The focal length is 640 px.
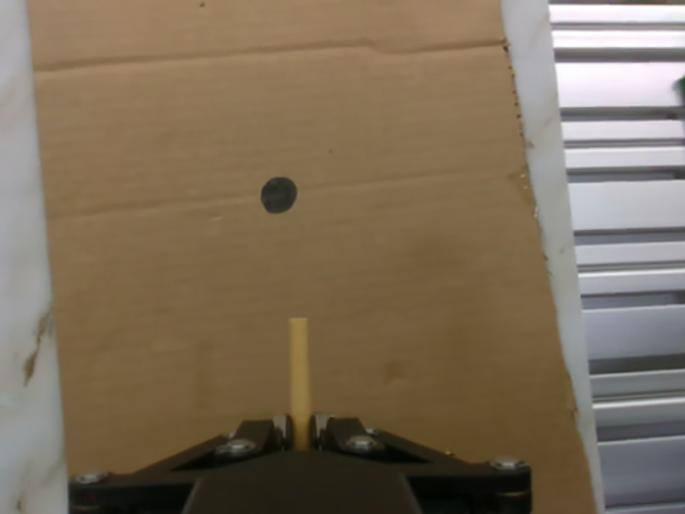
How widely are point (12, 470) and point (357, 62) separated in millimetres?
305

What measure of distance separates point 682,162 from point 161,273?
1.101 feet

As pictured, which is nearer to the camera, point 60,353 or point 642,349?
point 60,353

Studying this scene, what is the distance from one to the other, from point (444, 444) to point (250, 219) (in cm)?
17.1

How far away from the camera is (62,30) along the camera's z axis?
373 millimetres

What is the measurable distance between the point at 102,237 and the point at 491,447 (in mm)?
254

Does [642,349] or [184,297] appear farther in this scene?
[642,349]

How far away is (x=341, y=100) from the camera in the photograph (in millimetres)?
390

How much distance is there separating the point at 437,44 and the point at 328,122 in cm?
8.5

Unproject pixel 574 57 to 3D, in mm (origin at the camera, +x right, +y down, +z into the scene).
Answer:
(150, -129, 426)

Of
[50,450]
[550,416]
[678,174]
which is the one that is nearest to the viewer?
[50,450]

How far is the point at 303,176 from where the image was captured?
1.252 ft

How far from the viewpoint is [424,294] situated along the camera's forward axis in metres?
0.383

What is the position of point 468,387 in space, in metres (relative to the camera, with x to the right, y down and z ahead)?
(0.073, 0.076, 0.380)

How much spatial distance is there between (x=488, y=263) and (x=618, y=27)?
18.4 centimetres

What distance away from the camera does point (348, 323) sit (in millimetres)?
374

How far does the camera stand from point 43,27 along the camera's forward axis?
1.219ft

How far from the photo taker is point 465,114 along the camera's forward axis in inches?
15.78

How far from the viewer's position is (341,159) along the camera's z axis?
15.21 inches

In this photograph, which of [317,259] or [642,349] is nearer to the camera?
[317,259]

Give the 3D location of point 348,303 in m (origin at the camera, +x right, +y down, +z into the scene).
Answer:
(0.004, 0.027, 0.376)

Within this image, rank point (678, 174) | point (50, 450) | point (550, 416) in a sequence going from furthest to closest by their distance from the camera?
point (678, 174) → point (550, 416) → point (50, 450)

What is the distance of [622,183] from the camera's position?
420 mm
